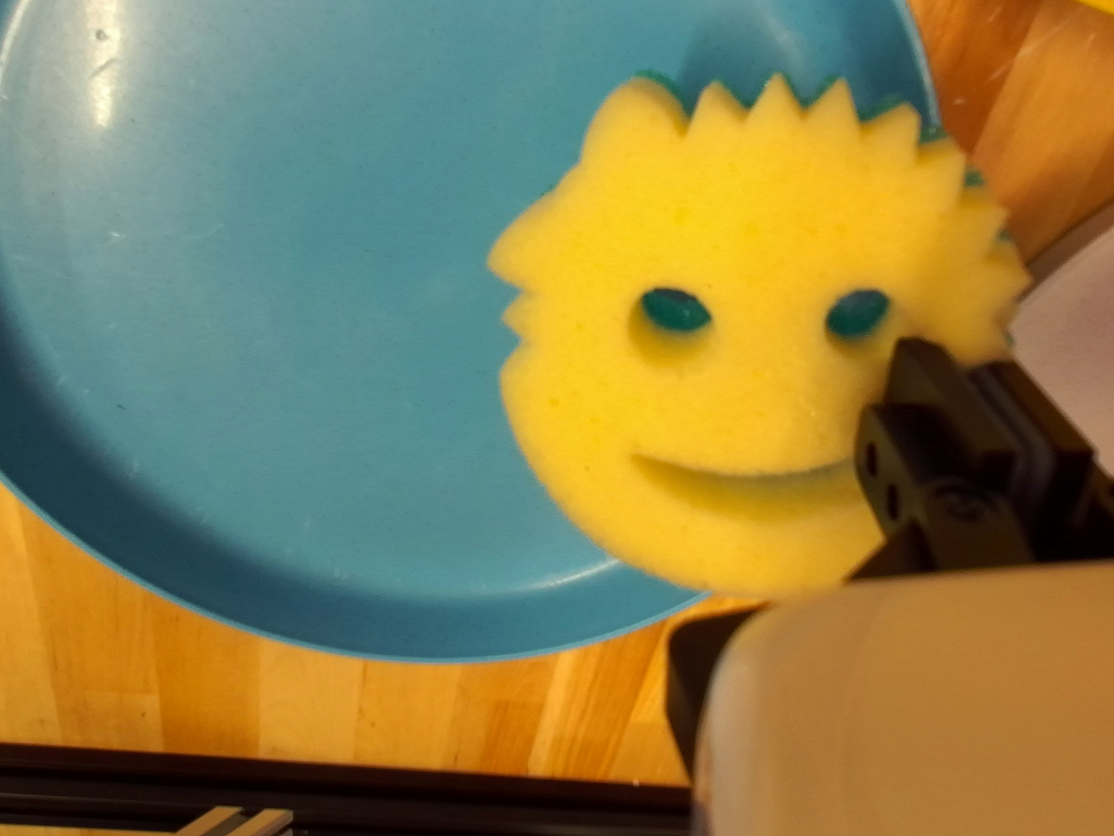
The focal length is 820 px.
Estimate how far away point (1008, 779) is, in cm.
6.1
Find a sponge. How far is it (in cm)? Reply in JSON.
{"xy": [744, 202], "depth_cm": 13.7}
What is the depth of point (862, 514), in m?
0.161
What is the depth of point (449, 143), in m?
0.199
